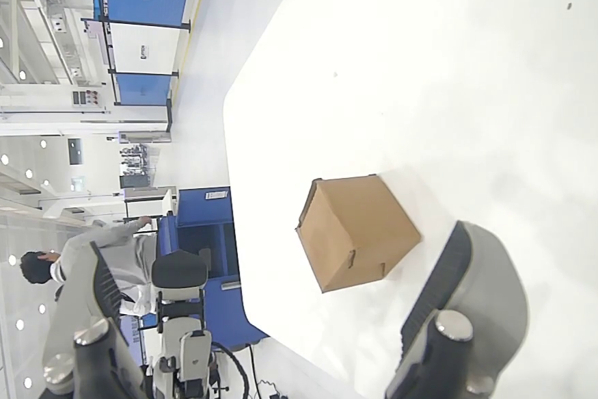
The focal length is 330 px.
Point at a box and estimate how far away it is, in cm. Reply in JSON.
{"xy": [352, 228], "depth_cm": 30.9}
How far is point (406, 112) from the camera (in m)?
0.325
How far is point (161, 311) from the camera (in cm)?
33.9
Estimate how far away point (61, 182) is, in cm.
596.5
